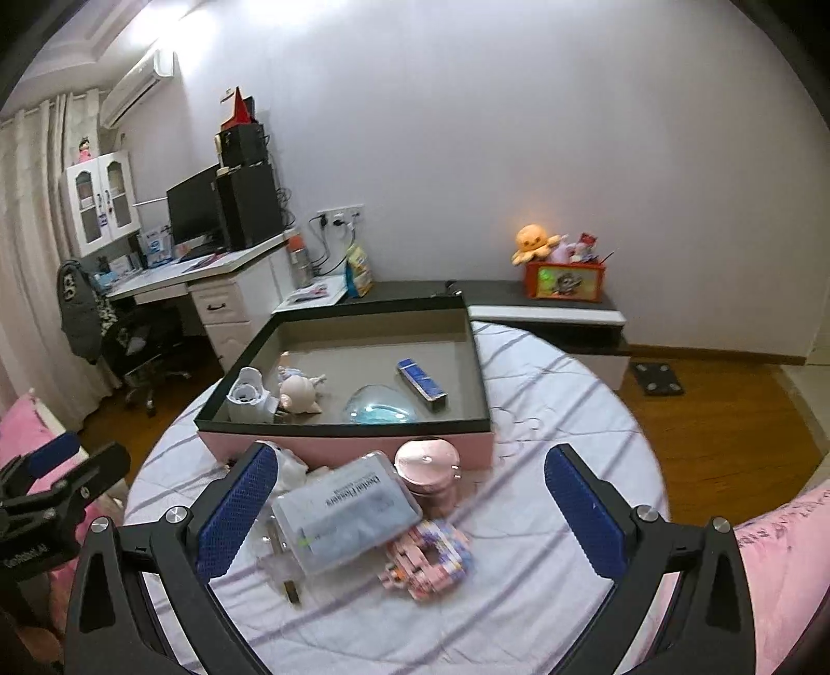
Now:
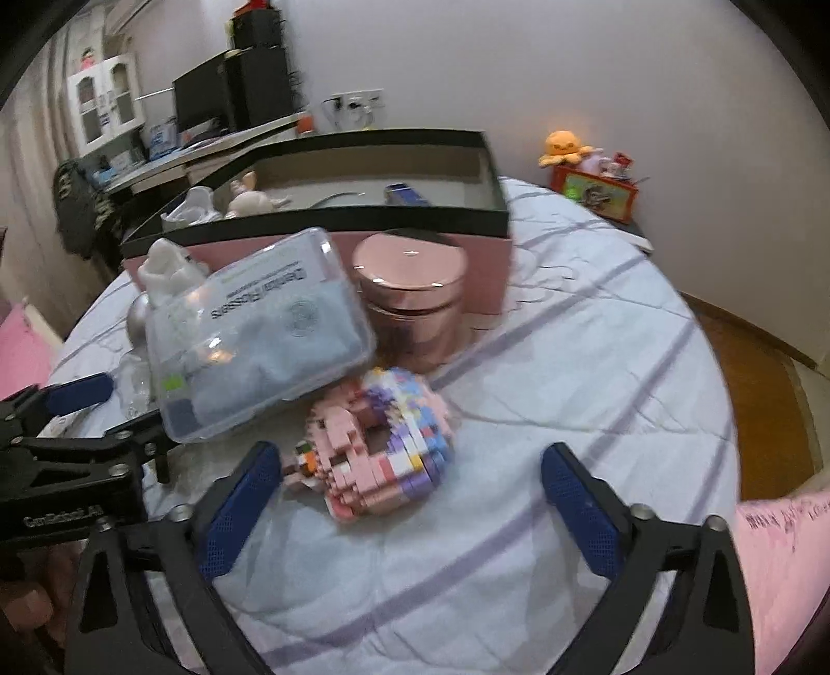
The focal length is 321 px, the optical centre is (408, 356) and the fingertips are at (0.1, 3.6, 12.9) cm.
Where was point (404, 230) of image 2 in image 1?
[424, 437]
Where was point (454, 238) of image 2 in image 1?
[454, 437]
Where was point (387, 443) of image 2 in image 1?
[438, 558]
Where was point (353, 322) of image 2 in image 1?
[409, 502]
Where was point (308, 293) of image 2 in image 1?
[383, 490]
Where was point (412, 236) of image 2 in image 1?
[429, 442]
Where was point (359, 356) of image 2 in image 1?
[415, 518]
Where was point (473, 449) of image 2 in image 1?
[481, 555]
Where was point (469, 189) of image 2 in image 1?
[458, 347]
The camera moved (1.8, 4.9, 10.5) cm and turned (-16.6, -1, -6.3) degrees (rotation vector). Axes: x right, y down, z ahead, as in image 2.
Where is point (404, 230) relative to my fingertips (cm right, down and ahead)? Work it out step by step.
Match in image 1: (424, 437)
Lens distortion: too large to triangulate
Depth ≈ 13.9 cm
Right of the camera ≈ -0.2 cm
Down from the camera ≈ -5.8 cm
Offset = (right, down, depth) - fingertips = (-0.2, -5.8, 13.9) - (0.1, 3.6, 12.9) = (-0.3, -9.4, 1.0) cm
If I closed now, would that point be between the fingertips? no
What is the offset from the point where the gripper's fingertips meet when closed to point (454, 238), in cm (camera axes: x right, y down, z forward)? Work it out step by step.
Match in image 1: (454, 437)
Lens distortion: too large to triangulate
Depth ≈ 13.9 cm
Right of the camera ≈ 2.1 cm
Down from the camera ≈ -5.4 cm
Offset = (right, down, depth) - fingertips = (2.1, -5.4, 13.9) - (0.1, 3.6, 12.9) = (2.0, -9.0, 1.0) cm
If I closed now, would that point be between the fingertips? no
